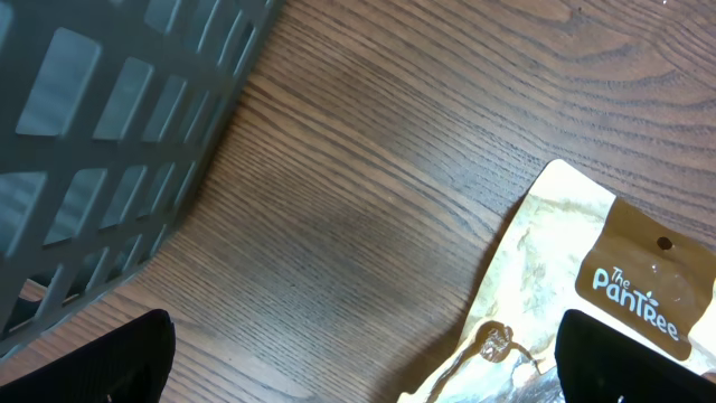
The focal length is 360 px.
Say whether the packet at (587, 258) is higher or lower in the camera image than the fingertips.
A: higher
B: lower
A: higher
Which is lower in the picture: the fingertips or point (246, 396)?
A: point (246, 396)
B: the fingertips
A: point (246, 396)
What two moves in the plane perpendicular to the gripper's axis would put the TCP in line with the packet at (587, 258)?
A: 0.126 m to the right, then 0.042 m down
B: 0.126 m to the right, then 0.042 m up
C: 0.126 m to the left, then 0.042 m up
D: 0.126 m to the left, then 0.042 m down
A: 0.126 m to the right, then 0.042 m down
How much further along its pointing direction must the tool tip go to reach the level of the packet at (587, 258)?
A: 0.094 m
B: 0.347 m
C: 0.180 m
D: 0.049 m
A: 0.094 m
